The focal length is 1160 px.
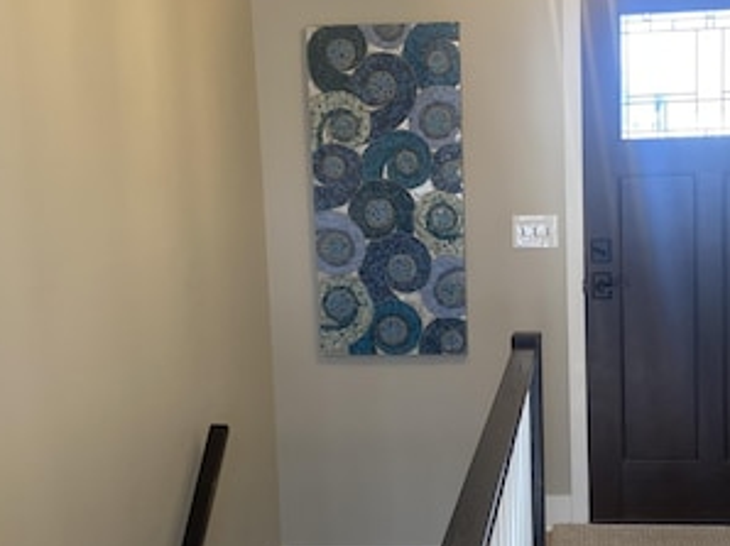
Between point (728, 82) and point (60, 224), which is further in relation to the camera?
point (728, 82)

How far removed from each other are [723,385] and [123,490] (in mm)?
2209

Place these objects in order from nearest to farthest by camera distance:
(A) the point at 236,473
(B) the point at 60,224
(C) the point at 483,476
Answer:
1. (C) the point at 483,476
2. (B) the point at 60,224
3. (A) the point at 236,473

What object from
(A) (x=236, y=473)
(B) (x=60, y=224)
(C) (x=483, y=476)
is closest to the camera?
(C) (x=483, y=476)

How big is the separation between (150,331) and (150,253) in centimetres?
22

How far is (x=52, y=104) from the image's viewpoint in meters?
2.74

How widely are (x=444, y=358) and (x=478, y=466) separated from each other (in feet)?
7.54

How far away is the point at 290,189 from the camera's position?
429cm

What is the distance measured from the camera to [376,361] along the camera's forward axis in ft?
14.1

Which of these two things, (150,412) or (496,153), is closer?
(150,412)

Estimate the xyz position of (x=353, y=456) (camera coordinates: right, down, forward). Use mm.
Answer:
(-38, 688, 4345)

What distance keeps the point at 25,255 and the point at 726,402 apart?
2.61m

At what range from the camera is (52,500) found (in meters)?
2.66

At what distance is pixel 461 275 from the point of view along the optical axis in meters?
4.19

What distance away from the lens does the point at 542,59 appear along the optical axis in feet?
13.4

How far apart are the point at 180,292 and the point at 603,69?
1.69 meters

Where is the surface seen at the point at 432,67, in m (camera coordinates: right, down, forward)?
(0.24, -0.72, 4.10)

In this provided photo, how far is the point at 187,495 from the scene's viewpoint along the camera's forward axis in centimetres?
348

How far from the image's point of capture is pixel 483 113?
13.5 feet

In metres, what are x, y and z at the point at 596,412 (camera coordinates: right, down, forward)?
(0.86, 0.52, 4.23)

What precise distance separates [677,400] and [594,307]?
1.52ft

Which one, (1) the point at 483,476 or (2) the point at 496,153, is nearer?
(1) the point at 483,476

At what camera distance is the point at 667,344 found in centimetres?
414
